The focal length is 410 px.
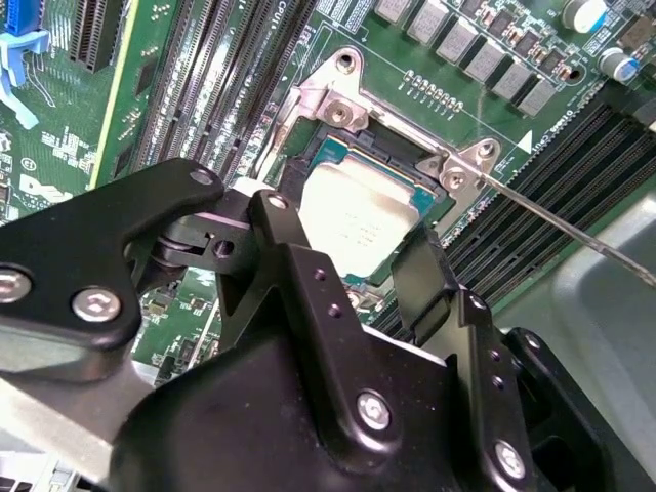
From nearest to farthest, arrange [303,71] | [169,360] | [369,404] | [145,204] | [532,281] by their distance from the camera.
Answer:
[369,404], [145,204], [303,71], [532,281], [169,360]

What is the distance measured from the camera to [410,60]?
0.120m

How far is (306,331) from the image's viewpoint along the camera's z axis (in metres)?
0.072

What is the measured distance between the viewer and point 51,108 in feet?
0.435

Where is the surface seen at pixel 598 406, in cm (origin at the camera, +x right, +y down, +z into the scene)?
(9.2, 5.5, 13.6)

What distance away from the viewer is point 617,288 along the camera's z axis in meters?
0.148

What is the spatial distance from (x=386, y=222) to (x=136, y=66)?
92 mm

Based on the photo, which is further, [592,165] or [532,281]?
[532,281]

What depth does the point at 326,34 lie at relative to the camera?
11.6 centimetres

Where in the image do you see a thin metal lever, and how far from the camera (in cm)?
(573, 235), 10.1 cm

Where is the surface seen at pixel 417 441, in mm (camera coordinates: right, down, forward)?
(16, 35, 71)

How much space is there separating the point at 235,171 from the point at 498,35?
0.093m

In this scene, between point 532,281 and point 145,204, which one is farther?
point 532,281

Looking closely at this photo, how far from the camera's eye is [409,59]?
120 millimetres

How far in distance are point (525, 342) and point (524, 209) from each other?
2.27 inches

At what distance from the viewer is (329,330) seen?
73 mm

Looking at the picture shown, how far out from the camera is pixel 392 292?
180mm

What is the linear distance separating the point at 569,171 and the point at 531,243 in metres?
0.033
